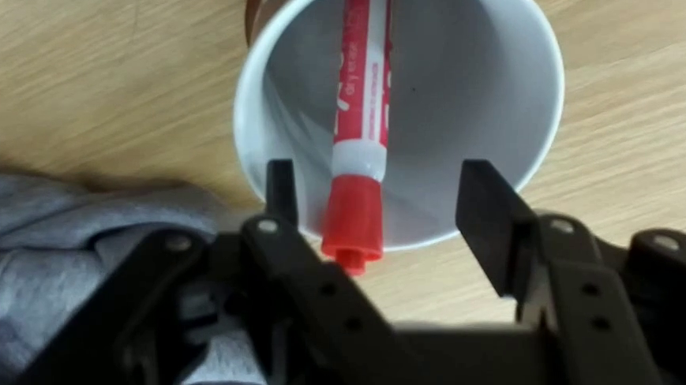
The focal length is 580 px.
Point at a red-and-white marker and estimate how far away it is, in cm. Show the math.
Location: (351, 221)
Opposite edges: (335, 122), (387, 125)
Apparent size = √((387 − 335)² + (125 − 122)²) = 52 px
Actual size ≈ 1.5 cm
Distance = focal length × actual size / apparent size = 580 × 1.5 / 52 = 16.7 cm
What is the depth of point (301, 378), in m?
0.088
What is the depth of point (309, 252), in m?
0.112
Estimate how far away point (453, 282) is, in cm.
31.2
